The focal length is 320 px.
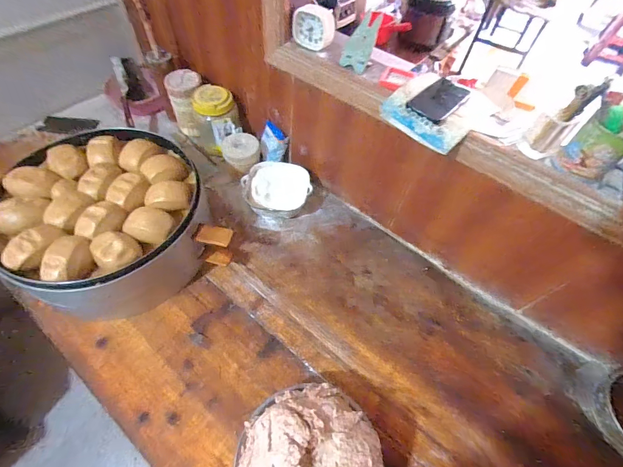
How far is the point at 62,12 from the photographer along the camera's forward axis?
0.980 meters

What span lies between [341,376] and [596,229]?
57.8 centimetres

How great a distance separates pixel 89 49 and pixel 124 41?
0.116 m

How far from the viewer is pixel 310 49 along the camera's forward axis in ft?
2.513

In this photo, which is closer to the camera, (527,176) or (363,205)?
(527,176)

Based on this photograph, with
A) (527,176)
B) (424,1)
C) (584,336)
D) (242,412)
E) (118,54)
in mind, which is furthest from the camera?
(424,1)

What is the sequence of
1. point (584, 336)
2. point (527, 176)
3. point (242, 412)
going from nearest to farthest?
1. point (527, 176)
2. point (242, 412)
3. point (584, 336)

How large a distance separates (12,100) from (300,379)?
114.8 centimetres

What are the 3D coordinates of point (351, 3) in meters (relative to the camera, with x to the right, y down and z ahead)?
(0.205, -1.177, 1.637)

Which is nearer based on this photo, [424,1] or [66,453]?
[66,453]

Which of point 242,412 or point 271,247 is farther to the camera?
point 271,247

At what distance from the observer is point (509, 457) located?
65.6 cm

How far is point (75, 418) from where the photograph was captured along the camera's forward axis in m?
1.135

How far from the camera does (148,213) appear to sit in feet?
2.307

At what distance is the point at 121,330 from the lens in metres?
0.743

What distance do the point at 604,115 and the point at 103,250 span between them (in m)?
0.924

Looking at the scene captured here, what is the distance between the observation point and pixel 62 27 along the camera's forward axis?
99.9cm

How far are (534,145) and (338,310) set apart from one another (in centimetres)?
54.9

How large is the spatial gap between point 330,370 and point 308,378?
52 millimetres

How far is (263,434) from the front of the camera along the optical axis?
53.3 cm

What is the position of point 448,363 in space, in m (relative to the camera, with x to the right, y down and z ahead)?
(0.322, 0.306, 0.752)

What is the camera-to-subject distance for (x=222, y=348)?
74.0 cm

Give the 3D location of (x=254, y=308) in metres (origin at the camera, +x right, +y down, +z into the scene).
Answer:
(-0.142, 0.187, 0.802)
